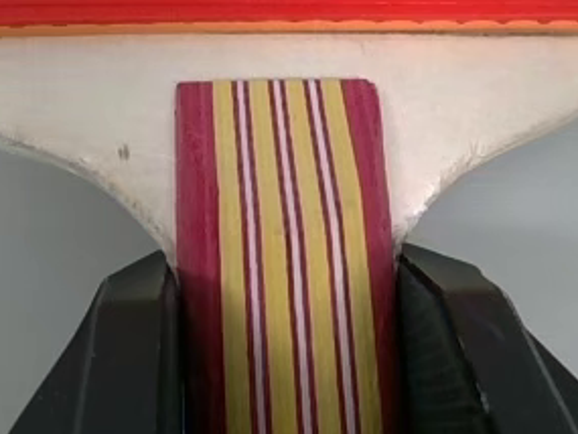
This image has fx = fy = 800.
Range to the surface at 266,236? No need to be exact.

8 cm or so.

Which is closer: the surface at 134,268, the surface at 29,432?

The closer one is the surface at 29,432.

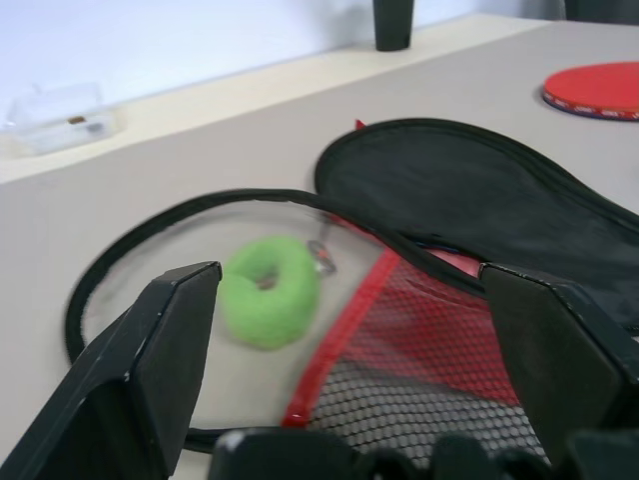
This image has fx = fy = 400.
Range to the surface at 535,371? No need to be exact.

8 cm or so.

Which is closer: the surface at 300,391, the surface at 183,312?

The closer one is the surface at 183,312.

